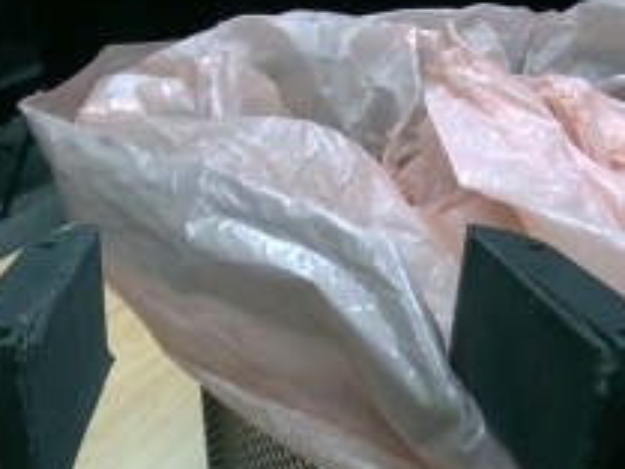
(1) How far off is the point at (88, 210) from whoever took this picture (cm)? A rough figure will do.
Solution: 15 cm
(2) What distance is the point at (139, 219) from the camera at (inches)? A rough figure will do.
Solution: 5 in
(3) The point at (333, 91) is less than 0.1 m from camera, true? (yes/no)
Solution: no
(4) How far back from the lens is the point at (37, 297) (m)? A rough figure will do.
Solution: 0.08 m
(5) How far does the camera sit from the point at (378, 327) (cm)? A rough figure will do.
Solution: 11 cm
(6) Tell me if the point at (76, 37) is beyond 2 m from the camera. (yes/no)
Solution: no
